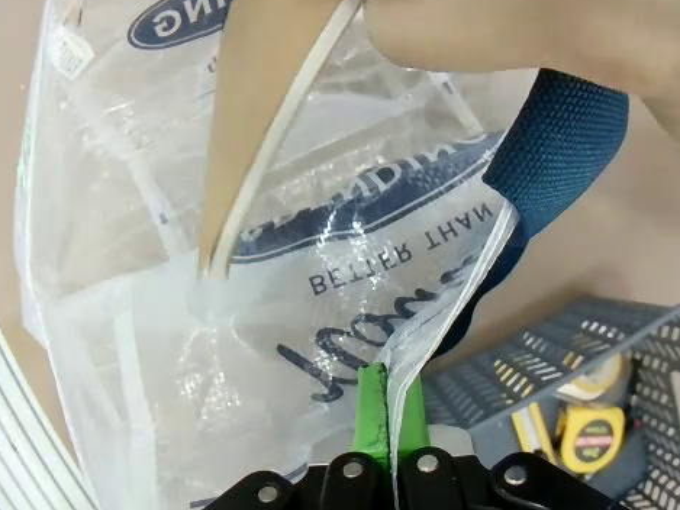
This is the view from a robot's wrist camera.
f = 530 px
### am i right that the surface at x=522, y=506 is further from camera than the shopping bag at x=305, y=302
No.

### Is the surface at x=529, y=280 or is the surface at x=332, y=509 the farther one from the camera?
Between the surface at x=529, y=280 and the surface at x=332, y=509, the object deeper in the scene is the surface at x=529, y=280.

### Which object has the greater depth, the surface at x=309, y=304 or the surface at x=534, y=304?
Out of the surface at x=309, y=304 and the surface at x=534, y=304, the one further from the camera is the surface at x=534, y=304.

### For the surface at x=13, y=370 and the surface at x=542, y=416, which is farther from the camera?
Depth comparison of the surface at x=13, y=370 and the surface at x=542, y=416: the farther is the surface at x=13, y=370.

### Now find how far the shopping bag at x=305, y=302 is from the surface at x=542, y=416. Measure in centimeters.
The vector from the surface at x=542, y=416 to the shopping bag at x=305, y=302 has a length of 29.6 centimeters.

